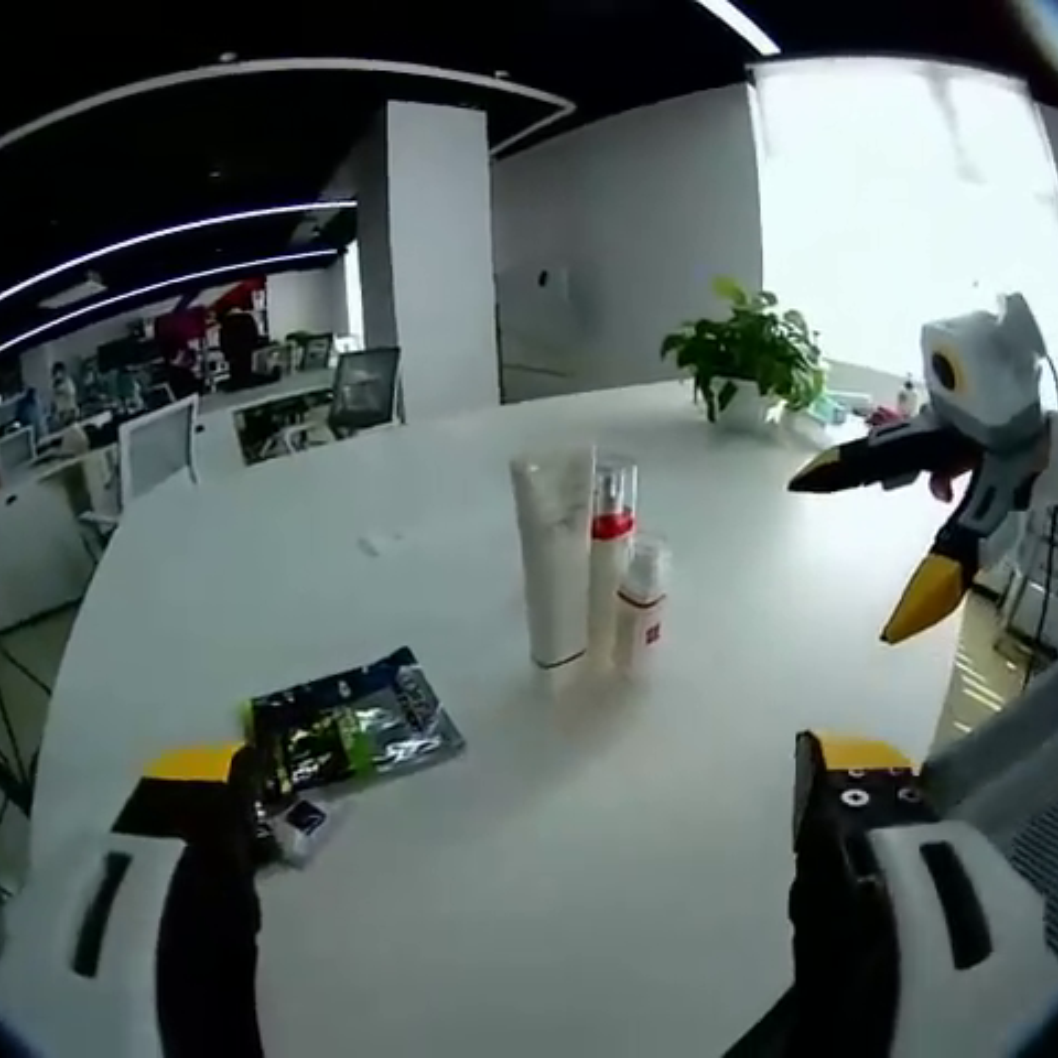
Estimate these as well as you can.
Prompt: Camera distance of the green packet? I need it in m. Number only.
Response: 0.307

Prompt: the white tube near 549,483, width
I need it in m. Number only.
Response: 0.044

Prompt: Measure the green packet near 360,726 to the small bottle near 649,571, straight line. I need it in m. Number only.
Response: 0.235

